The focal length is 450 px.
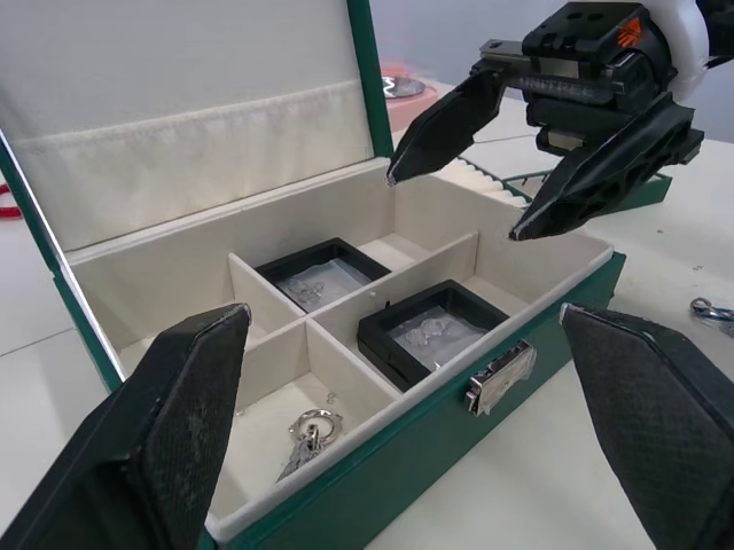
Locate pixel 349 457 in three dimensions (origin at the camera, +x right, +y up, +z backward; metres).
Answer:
(-0.005, -0.053, -0.131)

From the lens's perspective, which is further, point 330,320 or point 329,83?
point 329,83

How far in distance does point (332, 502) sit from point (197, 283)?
167 mm

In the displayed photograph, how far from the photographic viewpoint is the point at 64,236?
0.222 m

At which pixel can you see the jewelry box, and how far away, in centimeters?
(458, 448), 18.2 centimeters

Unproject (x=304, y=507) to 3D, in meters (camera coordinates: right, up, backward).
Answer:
(-0.017, -0.061, -0.119)

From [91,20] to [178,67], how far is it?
1.67 inches

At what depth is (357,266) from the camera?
11.51 inches

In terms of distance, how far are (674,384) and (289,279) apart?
236 millimetres

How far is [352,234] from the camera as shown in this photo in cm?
32.6

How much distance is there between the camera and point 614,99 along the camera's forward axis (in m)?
0.171

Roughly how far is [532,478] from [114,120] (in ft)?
0.849

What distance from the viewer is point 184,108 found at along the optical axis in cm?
24.6

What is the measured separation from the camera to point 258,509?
115mm

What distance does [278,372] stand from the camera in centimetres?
21.4

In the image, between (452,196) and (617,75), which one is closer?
(617,75)

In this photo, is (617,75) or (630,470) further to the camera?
(617,75)

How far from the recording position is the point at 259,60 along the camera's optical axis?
10.55 inches
